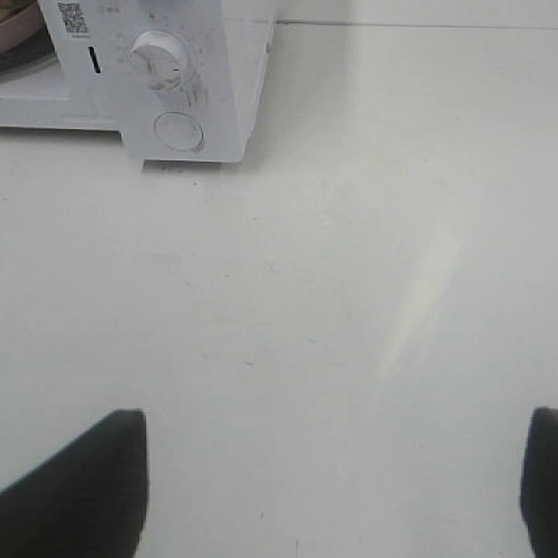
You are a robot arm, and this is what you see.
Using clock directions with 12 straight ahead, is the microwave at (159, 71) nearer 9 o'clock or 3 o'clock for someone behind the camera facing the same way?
9 o'clock
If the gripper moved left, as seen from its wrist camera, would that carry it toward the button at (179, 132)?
yes
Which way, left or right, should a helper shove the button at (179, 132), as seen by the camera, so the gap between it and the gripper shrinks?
right
